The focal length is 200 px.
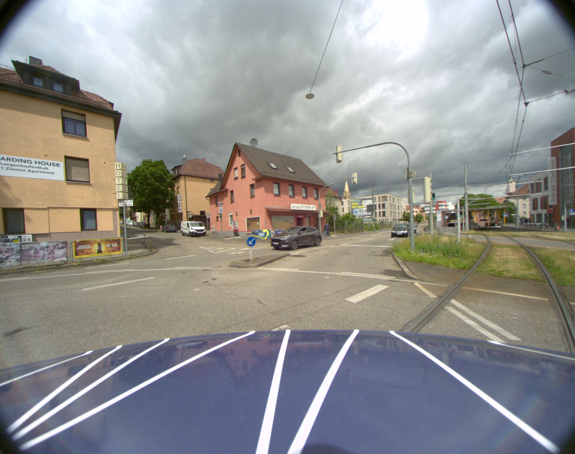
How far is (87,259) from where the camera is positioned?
30.9ft

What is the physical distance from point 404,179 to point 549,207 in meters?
51.8

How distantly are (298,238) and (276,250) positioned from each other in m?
1.78

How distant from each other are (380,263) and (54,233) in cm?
1666

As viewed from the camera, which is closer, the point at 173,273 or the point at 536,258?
the point at 173,273

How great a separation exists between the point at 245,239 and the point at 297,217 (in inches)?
247

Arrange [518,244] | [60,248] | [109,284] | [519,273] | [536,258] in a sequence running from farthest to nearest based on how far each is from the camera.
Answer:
1. [518,244]
2. [536,258]
3. [60,248]
4. [519,273]
5. [109,284]

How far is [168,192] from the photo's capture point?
36.6 metres

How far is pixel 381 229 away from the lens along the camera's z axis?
152ft

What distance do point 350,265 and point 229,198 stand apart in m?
20.3

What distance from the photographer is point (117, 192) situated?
12142mm

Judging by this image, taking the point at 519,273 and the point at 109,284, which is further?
the point at 519,273

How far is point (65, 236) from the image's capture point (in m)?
11.0

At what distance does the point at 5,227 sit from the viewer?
9.75 metres

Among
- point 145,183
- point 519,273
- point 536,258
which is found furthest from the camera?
point 145,183

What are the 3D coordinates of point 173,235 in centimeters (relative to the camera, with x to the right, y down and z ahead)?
(-1548, 89, 2708)

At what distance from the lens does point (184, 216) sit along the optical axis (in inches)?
1507

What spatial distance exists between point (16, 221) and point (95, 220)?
2.86 m

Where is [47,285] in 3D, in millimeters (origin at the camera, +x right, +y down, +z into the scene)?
(-7459, 1738, 6243)

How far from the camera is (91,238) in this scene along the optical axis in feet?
38.2

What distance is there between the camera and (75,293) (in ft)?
17.6

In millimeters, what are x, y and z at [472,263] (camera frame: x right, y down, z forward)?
(7602, 1408, 8343)

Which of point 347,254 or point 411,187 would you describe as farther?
point 347,254
